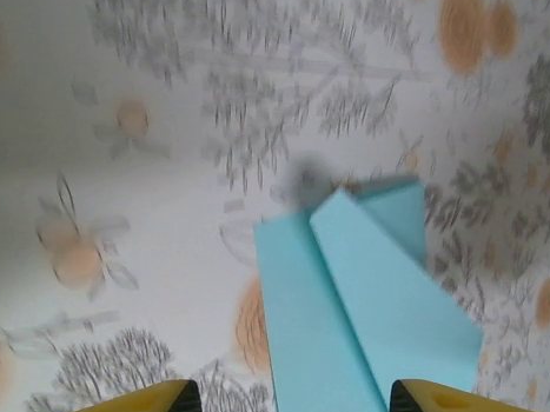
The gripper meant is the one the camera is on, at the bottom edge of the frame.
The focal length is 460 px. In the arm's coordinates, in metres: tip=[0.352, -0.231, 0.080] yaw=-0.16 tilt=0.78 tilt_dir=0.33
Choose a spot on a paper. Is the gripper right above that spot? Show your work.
Paper: at (344, 337)
Going straight down, the gripper lands at: (158, 327)
Offset right in the picture ≈ 0.085 m
Offset up in the picture ≈ -0.024 m
Picture right, in the arm's axes = (cos(yaw), sin(yaw)) = (cos(-0.16), sin(-0.16)) = (0.987, -0.159)
Picture up, in the arm's axes = (-sin(yaw), cos(yaw)) = (0.159, 0.987)
Move = offset right · picture right + offset up · picture up = 0.085 · (0.987, -0.159) + (-0.024) · (0.159, 0.987) = (0.080, -0.037) m
New position = tip + move = (0.352, -0.231) + (0.080, -0.037) = (0.432, -0.268) m
Distance to move = √(0.080² + (-0.037)²) = 0.088 m
Lined up (within 0.02 m)? 0.088 ≥ 0.02, so no
